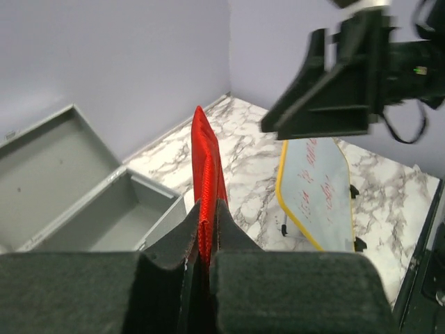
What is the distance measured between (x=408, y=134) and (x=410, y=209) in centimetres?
22.9

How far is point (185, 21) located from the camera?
0.75 m

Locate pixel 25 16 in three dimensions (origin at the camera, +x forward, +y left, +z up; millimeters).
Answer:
(470, 347, 268)

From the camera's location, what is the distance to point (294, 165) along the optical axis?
44.3 centimetres

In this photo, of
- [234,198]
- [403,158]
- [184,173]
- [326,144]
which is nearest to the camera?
[326,144]

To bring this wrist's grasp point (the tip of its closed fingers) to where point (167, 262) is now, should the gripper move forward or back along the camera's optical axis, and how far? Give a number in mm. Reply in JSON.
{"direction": "back", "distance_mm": 82}

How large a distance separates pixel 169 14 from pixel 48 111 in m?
0.39

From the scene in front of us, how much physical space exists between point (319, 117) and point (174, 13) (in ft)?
2.09

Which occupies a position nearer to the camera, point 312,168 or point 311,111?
point 311,111

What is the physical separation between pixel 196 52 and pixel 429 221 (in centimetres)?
77.1

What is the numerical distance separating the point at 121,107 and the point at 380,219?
695mm

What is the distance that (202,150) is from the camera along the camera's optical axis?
6.16 inches

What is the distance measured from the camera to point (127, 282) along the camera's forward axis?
0.106 feet

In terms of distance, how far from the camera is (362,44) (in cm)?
21.8

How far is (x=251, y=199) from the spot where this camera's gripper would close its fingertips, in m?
0.53

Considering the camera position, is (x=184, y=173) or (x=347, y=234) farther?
(x=184, y=173)

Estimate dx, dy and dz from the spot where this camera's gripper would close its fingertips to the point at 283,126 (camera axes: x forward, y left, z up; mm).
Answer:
(89, -58, 57)

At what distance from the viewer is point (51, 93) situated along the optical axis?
557 millimetres

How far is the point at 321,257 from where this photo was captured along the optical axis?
0.03 meters

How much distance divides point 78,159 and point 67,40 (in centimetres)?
23.8

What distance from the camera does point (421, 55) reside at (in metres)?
0.24

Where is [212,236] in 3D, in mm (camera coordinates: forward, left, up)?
(94, 4, -23)

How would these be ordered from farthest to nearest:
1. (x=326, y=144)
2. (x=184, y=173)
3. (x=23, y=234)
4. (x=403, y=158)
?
1. (x=403, y=158)
2. (x=184, y=173)
3. (x=326, y=144)
4. (x=23, y=234)

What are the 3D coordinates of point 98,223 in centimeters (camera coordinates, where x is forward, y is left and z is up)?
(57.2, 26.7, -11.3)

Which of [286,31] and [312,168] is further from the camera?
[286,31]

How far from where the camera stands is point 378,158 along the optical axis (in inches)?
30.52

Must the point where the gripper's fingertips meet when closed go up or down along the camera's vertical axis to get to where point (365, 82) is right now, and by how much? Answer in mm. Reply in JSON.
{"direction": "up", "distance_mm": 92}
